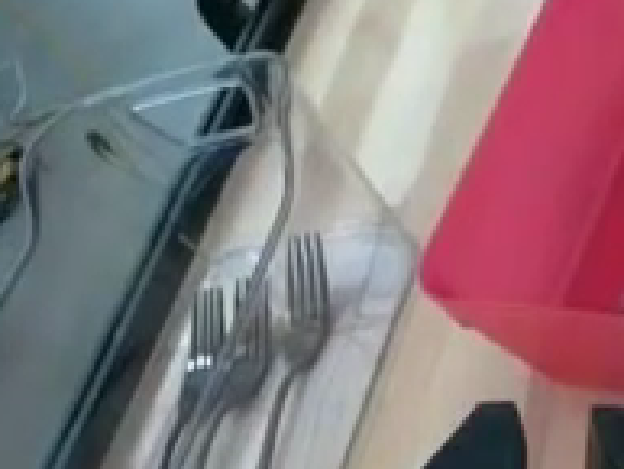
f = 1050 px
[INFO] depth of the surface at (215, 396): 19.1 inches
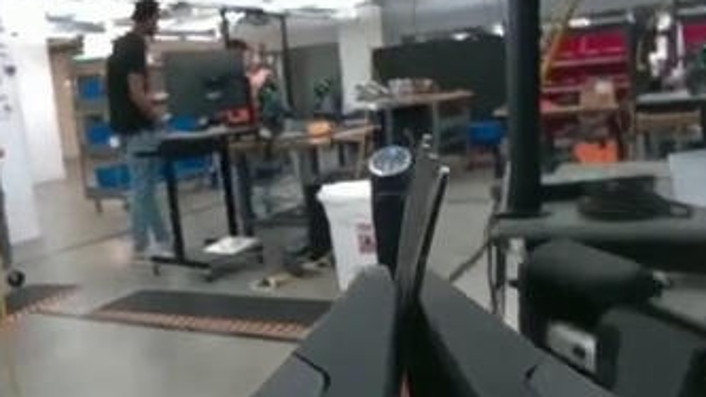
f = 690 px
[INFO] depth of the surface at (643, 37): 173.4 inches
